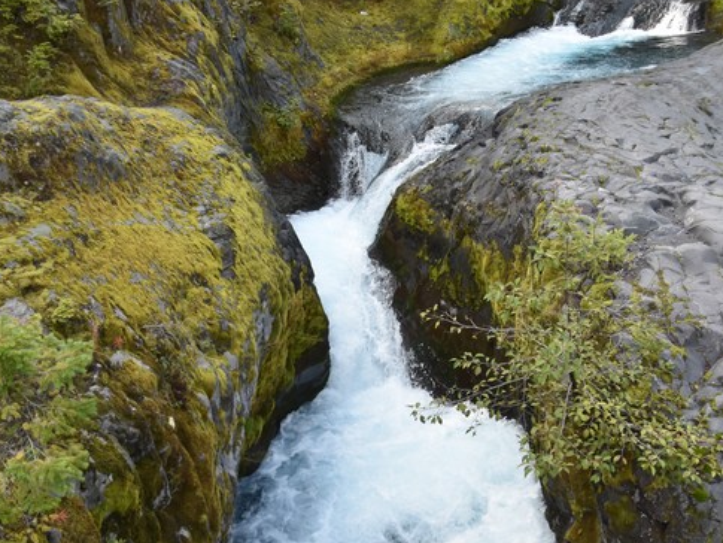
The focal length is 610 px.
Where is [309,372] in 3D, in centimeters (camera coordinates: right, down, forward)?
(-84, 162, 984)

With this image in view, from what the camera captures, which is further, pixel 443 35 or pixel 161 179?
pixel 443 35

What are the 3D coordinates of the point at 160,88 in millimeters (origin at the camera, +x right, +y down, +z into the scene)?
(-3198, -2907, 9723)

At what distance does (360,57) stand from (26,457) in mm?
16794

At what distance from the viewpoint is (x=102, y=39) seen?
9.31 meters

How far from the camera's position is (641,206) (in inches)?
285

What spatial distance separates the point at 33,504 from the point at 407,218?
8.22 meters

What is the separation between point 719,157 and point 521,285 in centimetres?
353

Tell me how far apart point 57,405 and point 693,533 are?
15.8 feet

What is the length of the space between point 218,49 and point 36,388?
10.3m

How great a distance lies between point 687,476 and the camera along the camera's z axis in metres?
4.75

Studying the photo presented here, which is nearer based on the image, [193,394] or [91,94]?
[193,394]

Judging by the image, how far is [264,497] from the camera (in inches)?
328

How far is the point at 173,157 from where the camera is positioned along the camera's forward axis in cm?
769

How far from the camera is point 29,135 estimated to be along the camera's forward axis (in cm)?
568

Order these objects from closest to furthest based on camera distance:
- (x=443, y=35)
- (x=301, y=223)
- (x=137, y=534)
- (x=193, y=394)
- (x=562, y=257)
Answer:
1. (x=137, y=534)
2. (x=193, y=394)
3. (x=562, y=257)
4. (x=301, y=223)
5. (x=443, y=35)

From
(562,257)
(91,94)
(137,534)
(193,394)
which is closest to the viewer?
(137,534)

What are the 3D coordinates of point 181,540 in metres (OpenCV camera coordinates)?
(-1.47, 2.20, 5.03)

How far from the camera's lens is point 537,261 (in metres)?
7.17

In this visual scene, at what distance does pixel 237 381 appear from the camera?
651cm

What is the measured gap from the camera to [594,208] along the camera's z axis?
737cm

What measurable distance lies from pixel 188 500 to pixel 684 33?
62.3ft

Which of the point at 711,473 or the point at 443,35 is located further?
the point at 443,35
